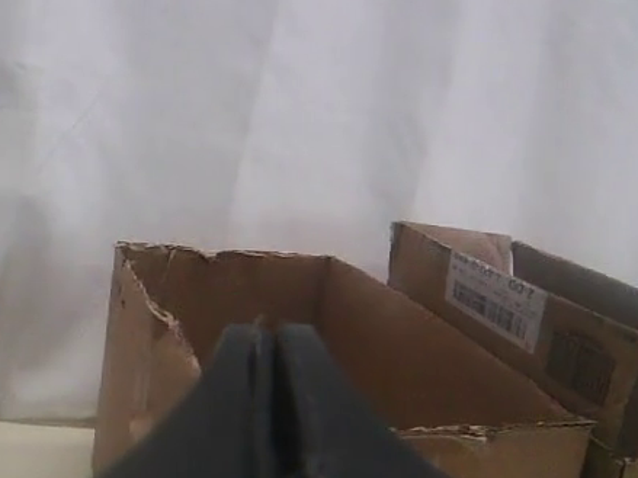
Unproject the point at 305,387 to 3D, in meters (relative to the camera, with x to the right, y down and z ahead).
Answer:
(-0.002, 0.019, 0.094)

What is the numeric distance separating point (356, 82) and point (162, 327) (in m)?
0.396

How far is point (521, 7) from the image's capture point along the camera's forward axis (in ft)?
2.598

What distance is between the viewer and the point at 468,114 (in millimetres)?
804

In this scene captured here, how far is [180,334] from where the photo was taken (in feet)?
1.393

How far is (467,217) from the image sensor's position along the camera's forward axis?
836 millimetres

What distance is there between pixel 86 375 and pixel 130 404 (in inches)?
8.61

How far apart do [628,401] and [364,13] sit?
469mm

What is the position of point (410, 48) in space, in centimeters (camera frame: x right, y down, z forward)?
(9.7, -20.2, 76.0)

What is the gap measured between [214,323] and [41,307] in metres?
0.164

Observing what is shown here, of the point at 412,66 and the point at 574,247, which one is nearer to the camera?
the point at 412,66

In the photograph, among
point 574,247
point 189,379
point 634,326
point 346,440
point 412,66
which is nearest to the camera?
point 346,440

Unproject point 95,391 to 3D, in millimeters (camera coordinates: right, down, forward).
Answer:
(-222, 151, 704)

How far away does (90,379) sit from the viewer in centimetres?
70.0

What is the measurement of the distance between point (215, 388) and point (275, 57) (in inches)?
25.66

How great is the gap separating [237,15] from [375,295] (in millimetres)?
301

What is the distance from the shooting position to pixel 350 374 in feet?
2.171

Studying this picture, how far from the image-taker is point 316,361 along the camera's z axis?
0.103 metres

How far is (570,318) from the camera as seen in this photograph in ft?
1.465

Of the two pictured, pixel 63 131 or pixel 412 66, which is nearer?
pixel 63 131

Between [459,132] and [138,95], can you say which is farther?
[459,132]

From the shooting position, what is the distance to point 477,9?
0.775 meters

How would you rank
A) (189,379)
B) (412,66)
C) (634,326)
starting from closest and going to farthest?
1. (189,379)
2. (634,326)
3. (412,66)
